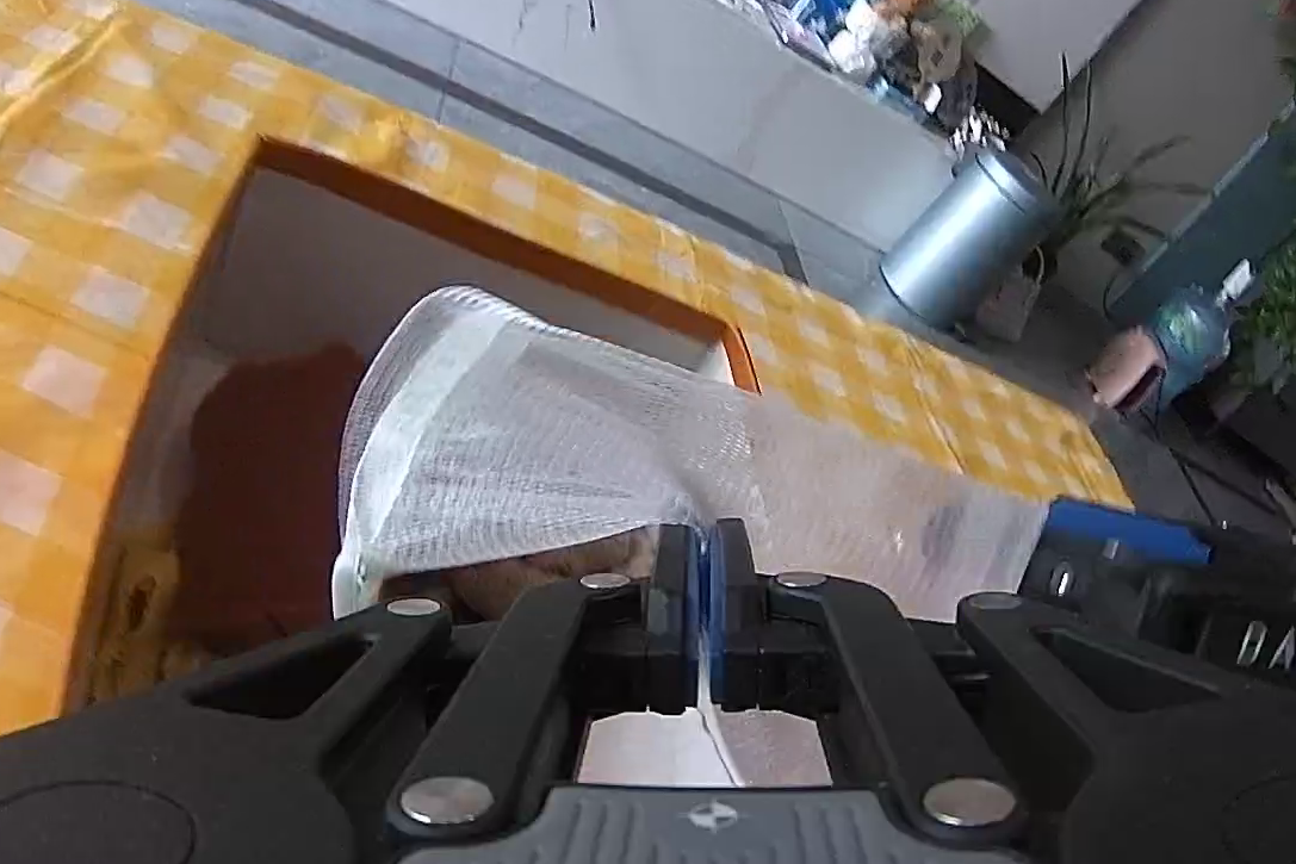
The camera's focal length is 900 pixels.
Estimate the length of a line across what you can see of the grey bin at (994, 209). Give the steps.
True span ≈ 23.1 cm
Opposite edges: (920, 217), (995, 285)
Span in pixels = √((995 − 920)² + (285 − 217)²) = 101 px
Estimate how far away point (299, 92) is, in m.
0.51
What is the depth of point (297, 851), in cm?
5.0
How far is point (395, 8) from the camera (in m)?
1.58
